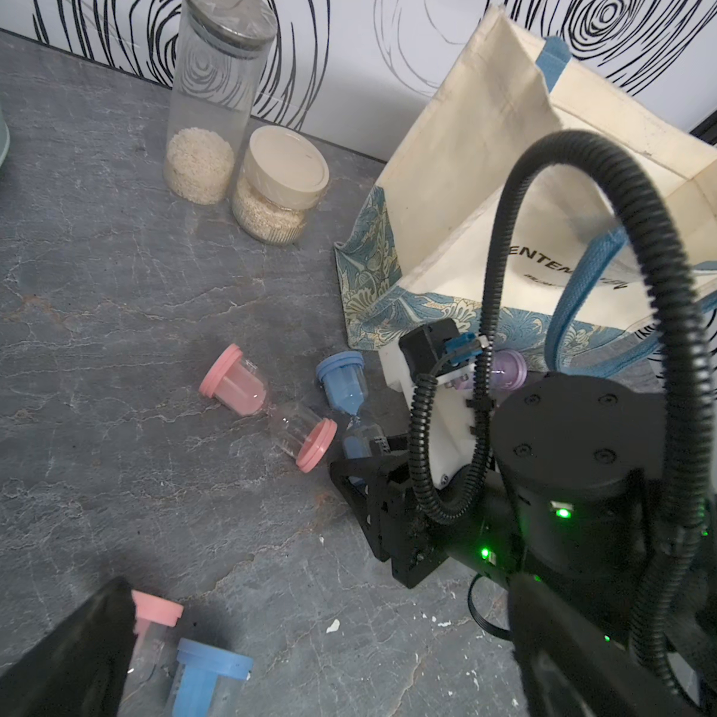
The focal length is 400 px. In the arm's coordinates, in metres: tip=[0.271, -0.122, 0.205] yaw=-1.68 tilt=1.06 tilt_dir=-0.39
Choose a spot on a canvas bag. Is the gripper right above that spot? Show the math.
Canvas bag: at (413, 255)
Spot straight below the gripper: (181, 601)
Error right in the image ≈ 0.130 m
Error up in the image ≈ 0.234 m
Image right, in the arm's axes = (cos(yaw), sin(yaw)) = (cos(-1.68), sin(-1.68)) = (-0.109, -0.994)
Image up, in the arm's axes = (-sin(yaw), cos(yaw)) = (0.994, -0.109)
Move = error right × image right + error up × image up = 0.130 × (-0.109, -0.994) + 0.234 × (0.994, -0.109) = (0.218, -0.155) m
Goal = tip + move = (0.271, -0.122) + (0.218, -0.155) = (0.489, -0.277) m
Length of the move = √(0.218² + (-0.155)²) = 0.267 m
Lined up (within 0.02 m)? 0.267 ≥ 0.02, so no
